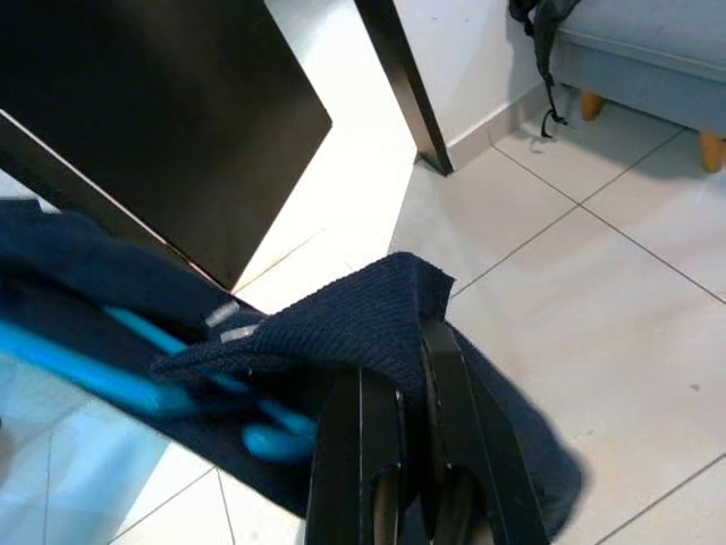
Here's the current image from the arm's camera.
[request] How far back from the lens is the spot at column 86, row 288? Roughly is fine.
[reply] 0.14 m
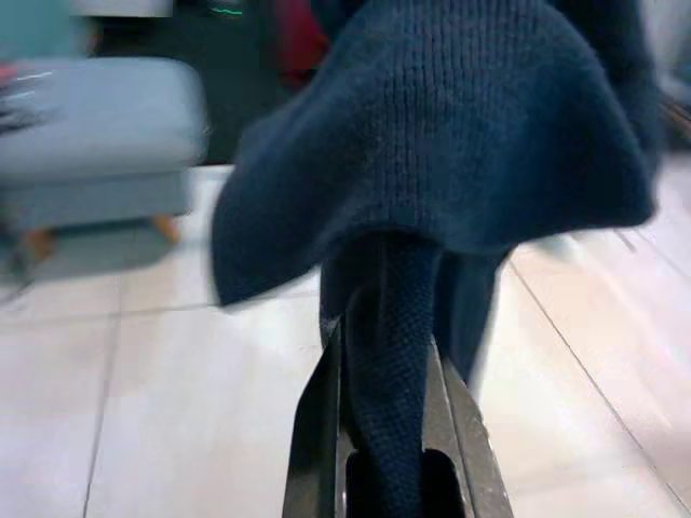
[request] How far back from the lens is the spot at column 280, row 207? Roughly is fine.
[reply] 0.09 m
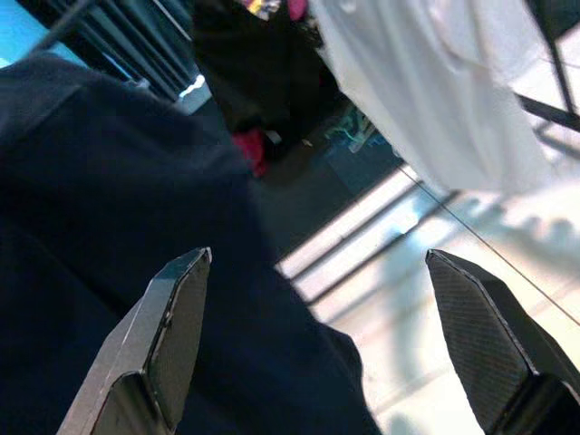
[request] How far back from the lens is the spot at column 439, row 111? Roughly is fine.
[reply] 0.64 m
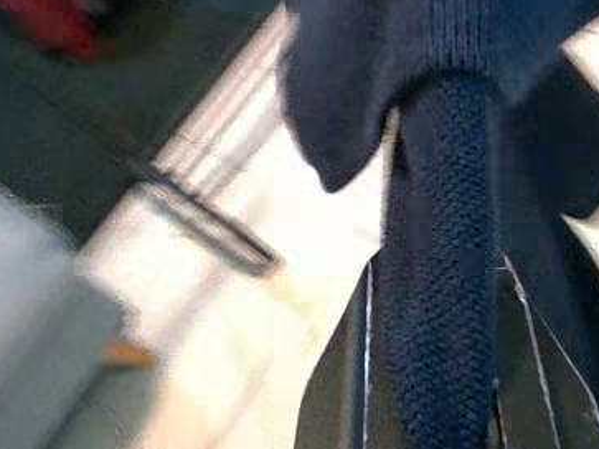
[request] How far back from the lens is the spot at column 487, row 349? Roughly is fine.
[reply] 0.07 m
